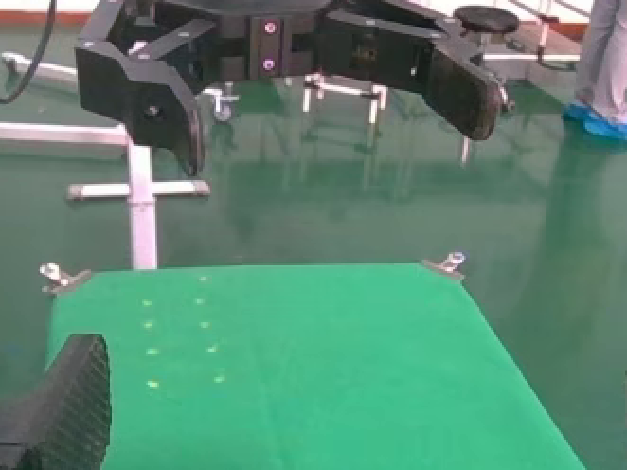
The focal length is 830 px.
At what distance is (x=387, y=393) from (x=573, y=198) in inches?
104.56

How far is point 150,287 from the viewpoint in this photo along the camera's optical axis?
1.171 metres

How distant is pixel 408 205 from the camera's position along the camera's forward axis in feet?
10.868

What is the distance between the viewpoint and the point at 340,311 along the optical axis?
3.655 ft

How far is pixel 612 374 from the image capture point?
2.366 metres

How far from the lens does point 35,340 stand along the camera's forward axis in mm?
2206

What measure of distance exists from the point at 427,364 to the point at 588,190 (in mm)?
2690

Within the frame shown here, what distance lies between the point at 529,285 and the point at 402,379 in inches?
75.39

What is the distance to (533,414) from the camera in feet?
3.051

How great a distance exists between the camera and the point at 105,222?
9.299 ft

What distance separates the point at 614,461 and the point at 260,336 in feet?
4.464

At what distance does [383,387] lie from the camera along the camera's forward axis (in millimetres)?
968

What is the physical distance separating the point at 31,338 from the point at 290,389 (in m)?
1.458

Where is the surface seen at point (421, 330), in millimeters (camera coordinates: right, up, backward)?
(142, -127, -1078)

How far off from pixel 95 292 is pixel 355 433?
18.02 inches

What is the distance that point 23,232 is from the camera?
2.749 metres

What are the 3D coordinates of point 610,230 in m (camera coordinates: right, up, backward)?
(1.137, 0.015, -3.159)

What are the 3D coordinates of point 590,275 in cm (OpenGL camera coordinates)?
(95.8, -14.4, -285.0)
